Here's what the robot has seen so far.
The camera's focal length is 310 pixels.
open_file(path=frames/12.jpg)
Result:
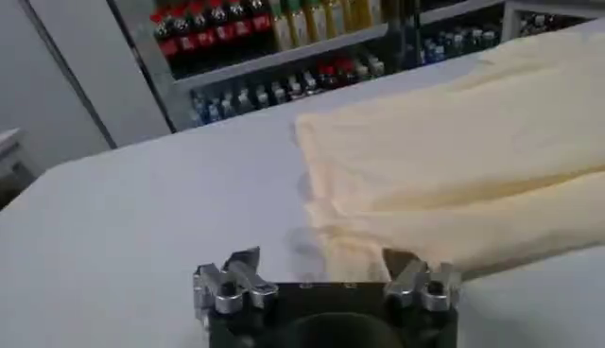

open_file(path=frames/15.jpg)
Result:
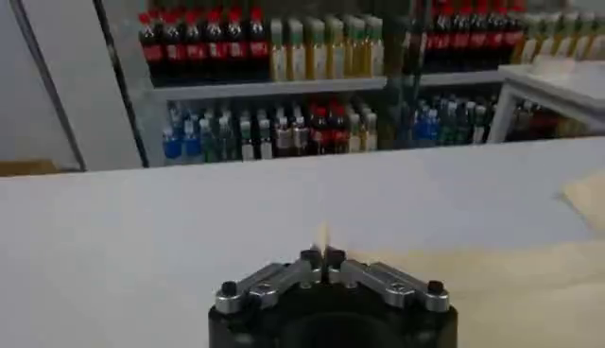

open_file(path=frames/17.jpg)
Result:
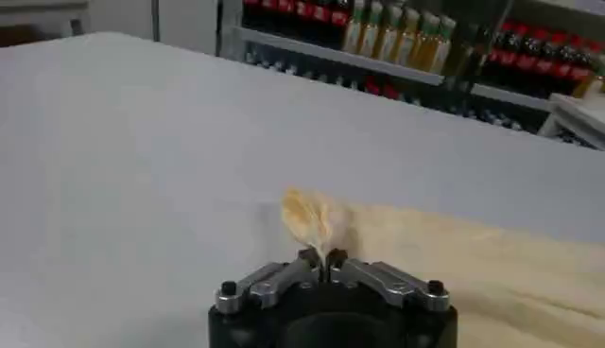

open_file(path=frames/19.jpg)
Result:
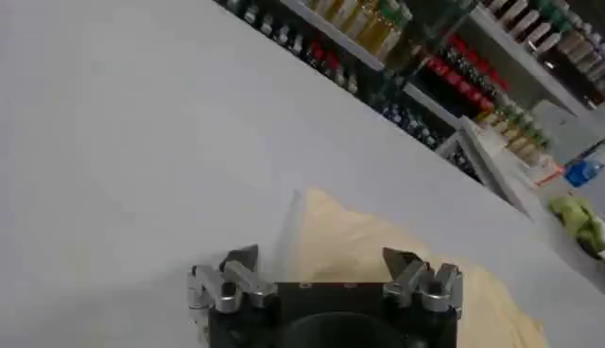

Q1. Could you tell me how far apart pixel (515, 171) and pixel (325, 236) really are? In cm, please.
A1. 112.1

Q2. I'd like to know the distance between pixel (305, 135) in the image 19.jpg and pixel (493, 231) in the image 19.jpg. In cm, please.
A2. 40.9

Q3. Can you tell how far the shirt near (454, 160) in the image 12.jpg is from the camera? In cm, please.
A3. 32.0

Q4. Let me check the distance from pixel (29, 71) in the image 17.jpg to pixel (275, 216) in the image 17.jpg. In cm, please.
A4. 38.6

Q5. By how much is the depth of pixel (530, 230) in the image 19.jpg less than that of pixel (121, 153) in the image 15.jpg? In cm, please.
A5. 111.8

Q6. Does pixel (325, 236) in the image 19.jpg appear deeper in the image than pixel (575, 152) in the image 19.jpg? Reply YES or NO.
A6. NO

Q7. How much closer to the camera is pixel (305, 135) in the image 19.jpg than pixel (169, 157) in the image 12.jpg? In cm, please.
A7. 9.3

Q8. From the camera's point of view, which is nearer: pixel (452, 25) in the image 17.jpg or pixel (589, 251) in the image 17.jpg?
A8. pixel (589, 251) in the image 17.jpg

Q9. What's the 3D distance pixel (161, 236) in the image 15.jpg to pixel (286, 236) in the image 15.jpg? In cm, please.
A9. 12.7

